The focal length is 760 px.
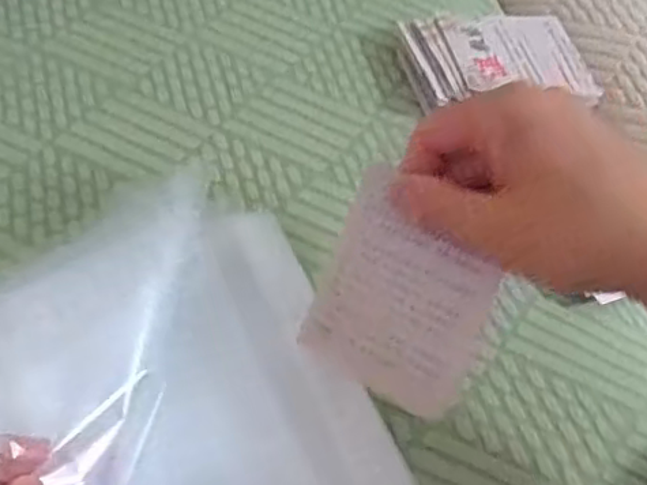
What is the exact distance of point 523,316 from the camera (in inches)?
16.34

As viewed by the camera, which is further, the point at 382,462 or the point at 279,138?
the point at 279,138

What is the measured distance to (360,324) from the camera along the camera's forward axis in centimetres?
35.5

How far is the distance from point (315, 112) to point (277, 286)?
0.459 feet

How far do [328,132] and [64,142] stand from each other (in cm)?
16.0

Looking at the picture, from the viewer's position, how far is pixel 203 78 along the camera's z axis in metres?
0.49

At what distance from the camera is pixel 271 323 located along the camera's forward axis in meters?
0.39

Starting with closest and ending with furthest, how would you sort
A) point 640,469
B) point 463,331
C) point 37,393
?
point 37,393 < point 463,331 < point 640,469

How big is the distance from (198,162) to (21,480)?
22.2 cm

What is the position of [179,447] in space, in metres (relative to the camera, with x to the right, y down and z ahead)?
(-0.069, 0.098, 0.364)

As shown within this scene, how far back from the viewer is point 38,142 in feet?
1.49

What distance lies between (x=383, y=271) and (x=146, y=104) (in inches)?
8.37

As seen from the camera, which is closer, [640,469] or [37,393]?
[37,393]

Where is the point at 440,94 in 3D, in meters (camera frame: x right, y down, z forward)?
(0.074, -0.093, 0.482)

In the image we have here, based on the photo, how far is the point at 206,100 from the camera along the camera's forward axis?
483 mm

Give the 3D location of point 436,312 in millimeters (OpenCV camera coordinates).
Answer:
(50, 31, 338)

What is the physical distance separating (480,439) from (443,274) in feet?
0.30

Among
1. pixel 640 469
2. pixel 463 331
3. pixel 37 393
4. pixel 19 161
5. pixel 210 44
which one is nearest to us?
pixel 37 393

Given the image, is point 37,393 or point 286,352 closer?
point 37,393

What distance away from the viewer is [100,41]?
0.51 metres

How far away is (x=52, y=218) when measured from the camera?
425 millimetres

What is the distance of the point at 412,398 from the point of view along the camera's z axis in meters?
0.34

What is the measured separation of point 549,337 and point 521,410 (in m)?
0.05
